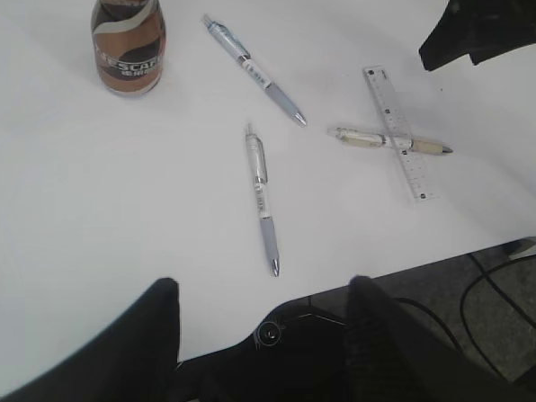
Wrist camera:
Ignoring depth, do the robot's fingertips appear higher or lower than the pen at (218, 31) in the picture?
lower
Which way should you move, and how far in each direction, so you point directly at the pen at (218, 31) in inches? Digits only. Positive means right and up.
[-1.7, +2.5]
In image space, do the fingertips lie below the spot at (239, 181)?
yes
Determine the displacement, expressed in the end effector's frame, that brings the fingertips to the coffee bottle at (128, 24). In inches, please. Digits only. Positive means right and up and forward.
[-3.7, +2.8, +9.1]
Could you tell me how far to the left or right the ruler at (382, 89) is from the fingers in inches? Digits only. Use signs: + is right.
+5.3
